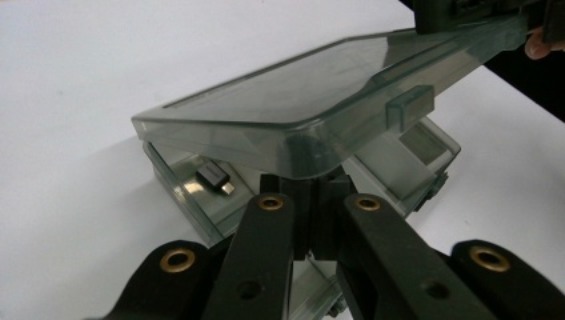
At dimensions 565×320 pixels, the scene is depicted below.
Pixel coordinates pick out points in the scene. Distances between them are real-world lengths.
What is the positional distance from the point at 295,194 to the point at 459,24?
157mm

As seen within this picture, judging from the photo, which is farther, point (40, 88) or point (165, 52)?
point (165, 52)

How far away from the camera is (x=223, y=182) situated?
0.637ft

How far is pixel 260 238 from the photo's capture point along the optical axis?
6.3 cm

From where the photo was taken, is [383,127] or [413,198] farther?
[413,198]

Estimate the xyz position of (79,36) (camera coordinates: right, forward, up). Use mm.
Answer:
(-165, 234, 100)

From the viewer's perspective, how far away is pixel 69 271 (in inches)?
5.89

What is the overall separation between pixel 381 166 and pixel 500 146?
0.193 metres

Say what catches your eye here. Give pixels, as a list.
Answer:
- lid [300,100]

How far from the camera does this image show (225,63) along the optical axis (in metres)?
0.266

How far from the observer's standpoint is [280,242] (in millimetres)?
62

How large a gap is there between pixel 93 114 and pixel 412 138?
252 millimetres

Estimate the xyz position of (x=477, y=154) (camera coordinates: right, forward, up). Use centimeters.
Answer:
(21.0, 30.5, 0.6)

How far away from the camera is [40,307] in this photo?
139 mm

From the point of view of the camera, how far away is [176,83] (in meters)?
0.237

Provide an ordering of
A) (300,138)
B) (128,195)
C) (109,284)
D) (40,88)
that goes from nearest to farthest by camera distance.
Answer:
(300,138)
(109,284)
(128,195)
(40,88)

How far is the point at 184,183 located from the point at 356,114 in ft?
0.482

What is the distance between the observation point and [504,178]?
29.7 cm
